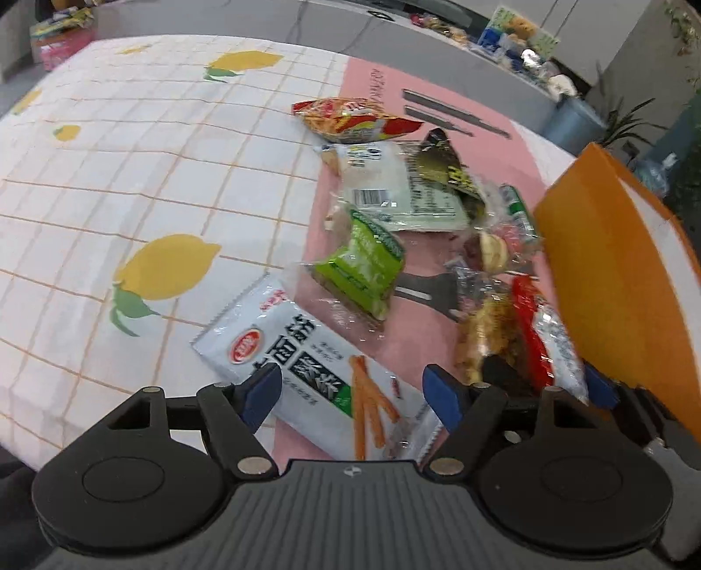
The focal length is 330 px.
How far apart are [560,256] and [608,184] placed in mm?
86

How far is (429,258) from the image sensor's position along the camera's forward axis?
0.238m

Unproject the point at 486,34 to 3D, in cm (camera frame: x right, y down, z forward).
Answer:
(66.2, -127.4, 113.2)

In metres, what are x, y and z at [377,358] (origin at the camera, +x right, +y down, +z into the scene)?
(0.015, 0.038, 0.190)

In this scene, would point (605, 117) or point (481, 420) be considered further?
point (605, 117)

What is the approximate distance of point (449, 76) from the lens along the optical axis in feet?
3.893

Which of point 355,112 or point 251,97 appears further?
point 251,97

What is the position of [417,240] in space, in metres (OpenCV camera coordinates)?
(0.050, -0.040, 0.244)

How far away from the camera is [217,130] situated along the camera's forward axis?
0.249 metres

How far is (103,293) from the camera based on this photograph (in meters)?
0.159

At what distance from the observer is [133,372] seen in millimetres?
146

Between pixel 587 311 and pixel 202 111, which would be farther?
pixel 202 111

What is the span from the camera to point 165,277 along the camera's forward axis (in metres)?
0.177

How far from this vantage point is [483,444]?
67 millimetres

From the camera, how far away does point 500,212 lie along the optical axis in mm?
275

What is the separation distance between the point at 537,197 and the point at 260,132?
12.60 inches

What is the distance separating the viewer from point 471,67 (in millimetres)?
1129

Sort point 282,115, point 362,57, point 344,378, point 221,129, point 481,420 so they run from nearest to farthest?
point 481,420 < point 344,378 < point 221,129 < point 282,115 < point 362,57

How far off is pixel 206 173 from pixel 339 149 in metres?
0.104

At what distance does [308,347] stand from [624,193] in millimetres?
271

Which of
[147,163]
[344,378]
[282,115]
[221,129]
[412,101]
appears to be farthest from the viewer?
[412,101]

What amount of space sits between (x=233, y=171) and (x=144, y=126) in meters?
0.120

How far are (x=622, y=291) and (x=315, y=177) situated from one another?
26.0 cm
